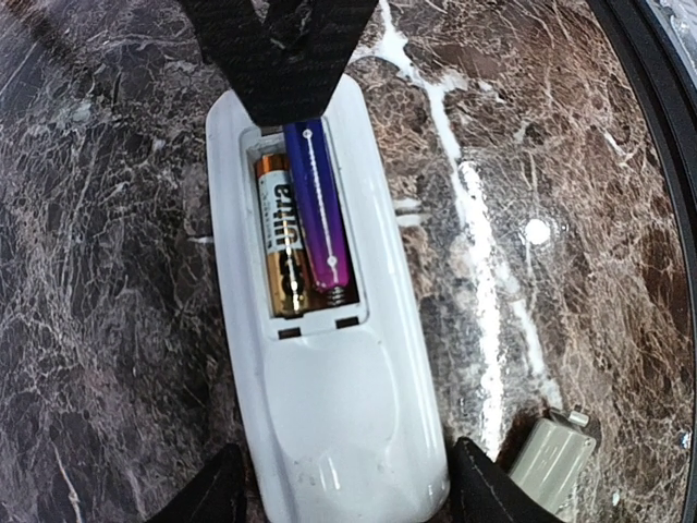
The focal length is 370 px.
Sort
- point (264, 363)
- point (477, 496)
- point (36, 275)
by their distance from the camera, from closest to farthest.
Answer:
point (477, 496), point (264, 363), point (36, 275)

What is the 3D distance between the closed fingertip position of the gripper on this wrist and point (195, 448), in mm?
47

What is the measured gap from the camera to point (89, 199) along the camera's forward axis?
0.117m

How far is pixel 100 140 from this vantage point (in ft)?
0.403

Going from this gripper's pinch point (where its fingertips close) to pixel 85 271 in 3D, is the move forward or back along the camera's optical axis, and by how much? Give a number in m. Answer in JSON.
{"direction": "forward", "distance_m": 0.019}

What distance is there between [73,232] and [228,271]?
0.251ft

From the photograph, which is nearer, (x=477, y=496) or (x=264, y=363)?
(x=477, y=496)

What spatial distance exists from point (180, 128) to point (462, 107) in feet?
0.331

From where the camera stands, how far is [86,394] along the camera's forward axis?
0.102 meters

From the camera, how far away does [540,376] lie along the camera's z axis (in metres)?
0.099

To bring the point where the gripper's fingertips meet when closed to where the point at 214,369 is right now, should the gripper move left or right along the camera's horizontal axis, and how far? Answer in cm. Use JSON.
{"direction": "left", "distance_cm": 4.0}

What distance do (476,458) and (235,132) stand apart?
105 mm

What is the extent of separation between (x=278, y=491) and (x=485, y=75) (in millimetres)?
150

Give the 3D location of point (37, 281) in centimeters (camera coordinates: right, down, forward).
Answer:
(-11.7, 0.7, 11.2)

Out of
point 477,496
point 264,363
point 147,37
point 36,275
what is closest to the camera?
point 477,496

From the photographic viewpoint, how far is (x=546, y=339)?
101mm

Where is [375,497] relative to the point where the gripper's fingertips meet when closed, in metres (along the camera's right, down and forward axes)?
(0.006, 0.001, -0.016)

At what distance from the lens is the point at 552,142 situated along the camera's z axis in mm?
114

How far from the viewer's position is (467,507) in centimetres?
6.1

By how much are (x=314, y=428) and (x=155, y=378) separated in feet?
0.187

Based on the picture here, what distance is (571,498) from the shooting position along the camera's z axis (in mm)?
89

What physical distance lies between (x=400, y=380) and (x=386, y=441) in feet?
0.048

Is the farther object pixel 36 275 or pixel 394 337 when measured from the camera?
pixel 36 275

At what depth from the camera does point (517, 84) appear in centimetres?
12.0

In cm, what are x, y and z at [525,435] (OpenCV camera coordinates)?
(5.6, 5.2, 9.5)

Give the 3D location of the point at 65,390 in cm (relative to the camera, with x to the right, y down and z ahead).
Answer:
(-9.7, 4.5, 10.3)

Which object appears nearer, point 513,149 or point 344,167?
point 344,167
